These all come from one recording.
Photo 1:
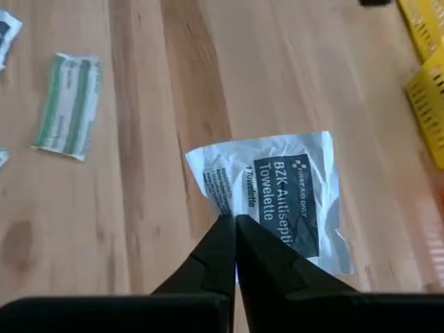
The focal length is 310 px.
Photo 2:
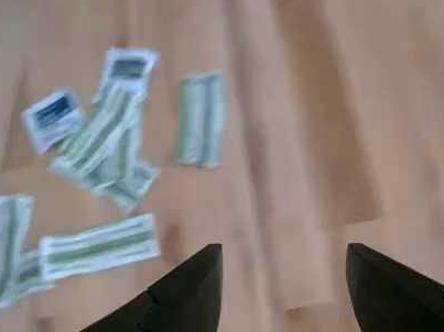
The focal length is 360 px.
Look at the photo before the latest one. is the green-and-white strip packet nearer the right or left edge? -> left
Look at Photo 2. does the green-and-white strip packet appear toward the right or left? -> left
